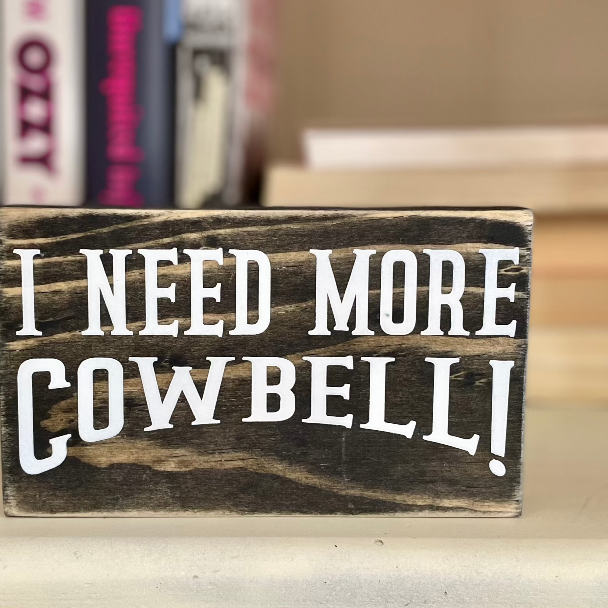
**At what distance from the camera does the wooden sign block appear?**
13.5in

**What depth does the camera see the surface at x=22, y=18 at?**
17.4in

**What's the z-distance of the surface at x=216, y=520 from the camera?**
13.5in

**What is the distance between the camera and the surface at x=314, y=403?**
13.5in

**How far is it from the wooden sign block near x=263, y=361 over to the surface at x=314, y=403?**
0.7in

**What is the depth value of the surface at x=444, y=552?**
12.8in

